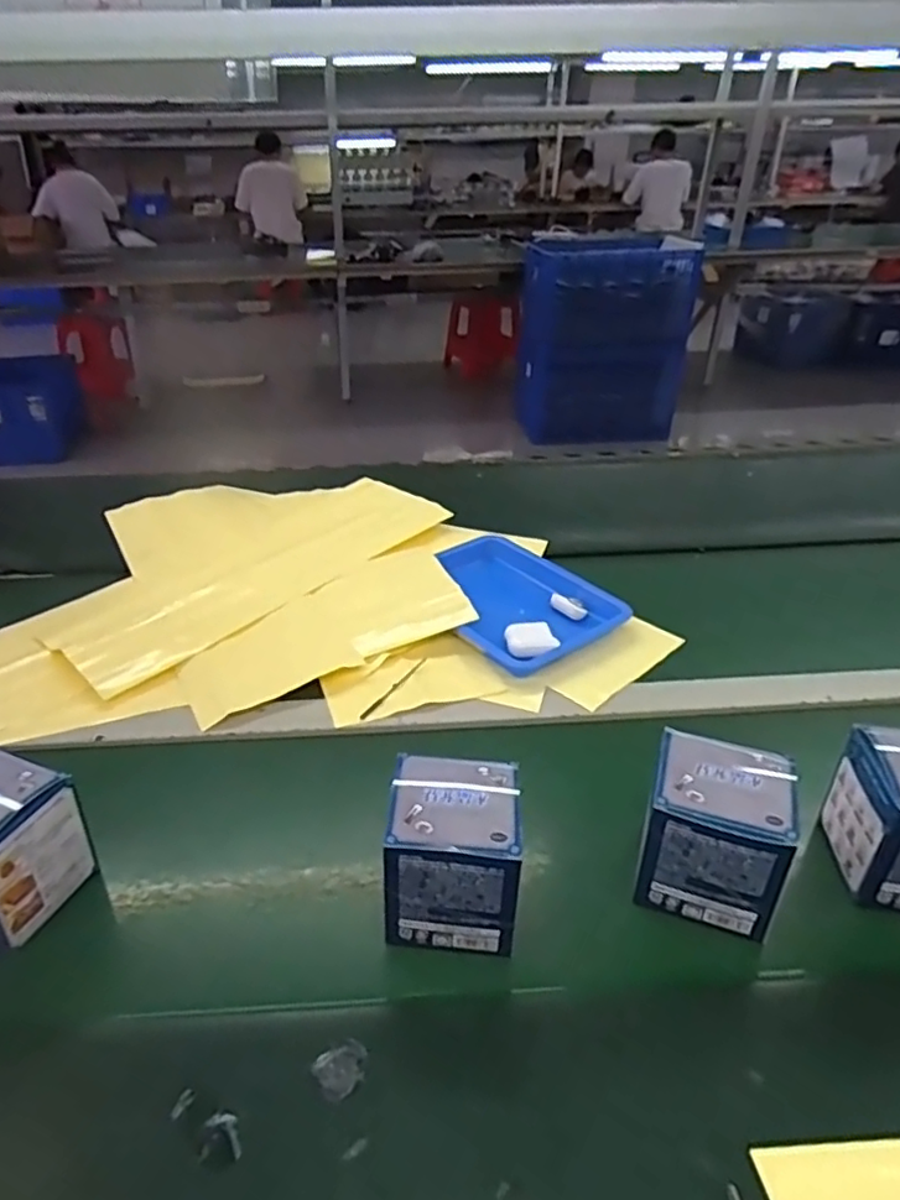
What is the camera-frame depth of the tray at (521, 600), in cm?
80.9
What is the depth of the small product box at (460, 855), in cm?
47.2
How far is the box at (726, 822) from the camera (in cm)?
48.4
